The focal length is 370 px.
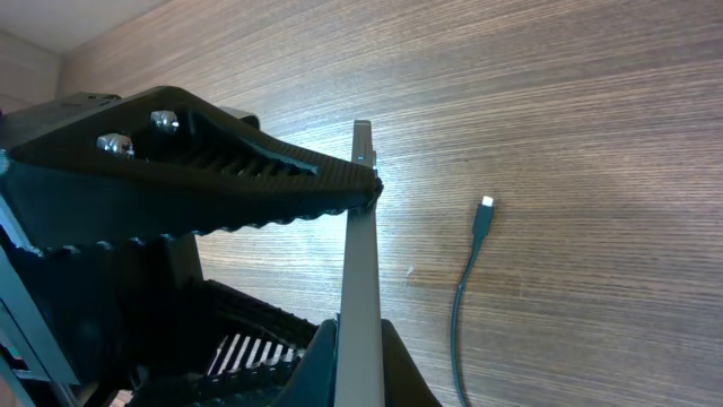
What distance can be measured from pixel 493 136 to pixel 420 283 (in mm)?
132

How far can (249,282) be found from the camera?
396 mm

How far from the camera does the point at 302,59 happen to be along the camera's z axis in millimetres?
401

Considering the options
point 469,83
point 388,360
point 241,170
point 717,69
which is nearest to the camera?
point 388,360

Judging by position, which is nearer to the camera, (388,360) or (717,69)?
(388,360)

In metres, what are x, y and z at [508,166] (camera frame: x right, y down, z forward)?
(0.117, -0.028, 0.282)

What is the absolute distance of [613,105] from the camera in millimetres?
253

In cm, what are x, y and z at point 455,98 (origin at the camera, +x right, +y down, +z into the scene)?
(8.3, -8.8, 30.9)

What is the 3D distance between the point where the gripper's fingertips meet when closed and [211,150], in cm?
6.9

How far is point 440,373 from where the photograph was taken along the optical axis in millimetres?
287

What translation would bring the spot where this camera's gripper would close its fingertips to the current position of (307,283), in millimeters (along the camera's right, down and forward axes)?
(-48, 44, 264)

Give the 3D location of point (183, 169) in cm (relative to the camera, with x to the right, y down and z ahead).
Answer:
(-4.1, -0.8, 8.6)

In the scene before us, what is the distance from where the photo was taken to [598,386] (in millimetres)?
237

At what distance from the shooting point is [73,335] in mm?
100

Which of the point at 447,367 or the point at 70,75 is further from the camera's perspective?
the point at 70,75

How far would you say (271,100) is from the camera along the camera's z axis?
0.415 metres

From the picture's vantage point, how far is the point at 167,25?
0.541 metres

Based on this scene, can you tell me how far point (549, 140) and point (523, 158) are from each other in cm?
2.2

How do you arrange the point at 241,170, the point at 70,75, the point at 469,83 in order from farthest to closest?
the point at 70,75
the point at 469,83
the point at 241,170

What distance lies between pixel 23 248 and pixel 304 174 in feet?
0.217

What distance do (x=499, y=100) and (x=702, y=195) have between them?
143mm

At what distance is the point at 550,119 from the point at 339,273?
217 mm

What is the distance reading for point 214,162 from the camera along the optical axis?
104 millimetres

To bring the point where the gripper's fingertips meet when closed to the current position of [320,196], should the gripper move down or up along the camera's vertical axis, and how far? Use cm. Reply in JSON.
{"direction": "up", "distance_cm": 3.6}

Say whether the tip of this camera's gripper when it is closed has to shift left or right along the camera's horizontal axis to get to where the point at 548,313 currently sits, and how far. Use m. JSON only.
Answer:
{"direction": "right", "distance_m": 0.135}

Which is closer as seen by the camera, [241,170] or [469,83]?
[241,170]

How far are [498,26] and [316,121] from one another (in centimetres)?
18.8
